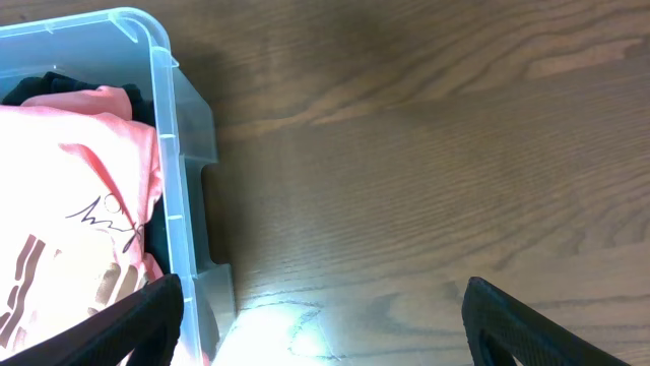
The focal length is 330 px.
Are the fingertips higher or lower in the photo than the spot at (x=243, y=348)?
Higher
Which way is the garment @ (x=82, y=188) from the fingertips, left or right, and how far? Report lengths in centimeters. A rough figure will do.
Left: 14 centimeters
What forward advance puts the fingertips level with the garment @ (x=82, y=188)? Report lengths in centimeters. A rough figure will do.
About 9 centimeters
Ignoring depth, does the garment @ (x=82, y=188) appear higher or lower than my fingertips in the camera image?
Higher
